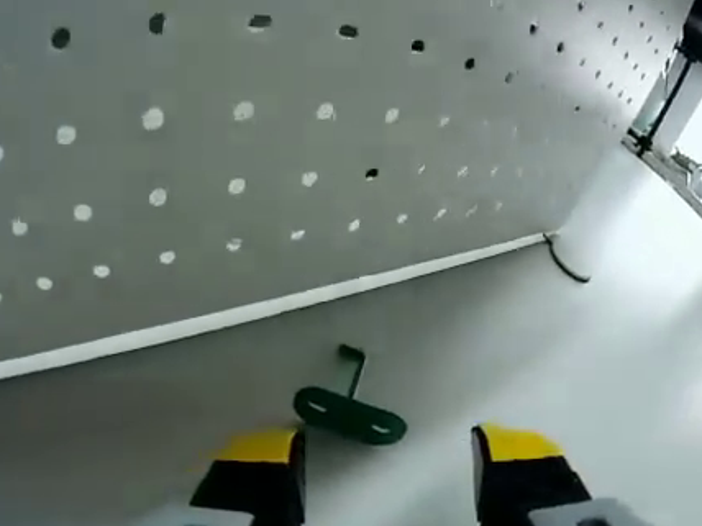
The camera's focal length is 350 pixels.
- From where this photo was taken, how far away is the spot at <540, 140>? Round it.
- approx. 6 inches
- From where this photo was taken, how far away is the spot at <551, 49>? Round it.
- approx. 4 inches
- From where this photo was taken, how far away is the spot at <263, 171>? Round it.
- approx. 4 inches
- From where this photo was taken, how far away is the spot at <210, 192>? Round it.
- approx. 4 inches
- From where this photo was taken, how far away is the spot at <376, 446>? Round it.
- approx. 5 inches
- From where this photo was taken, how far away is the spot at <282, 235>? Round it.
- approx. 5 inches
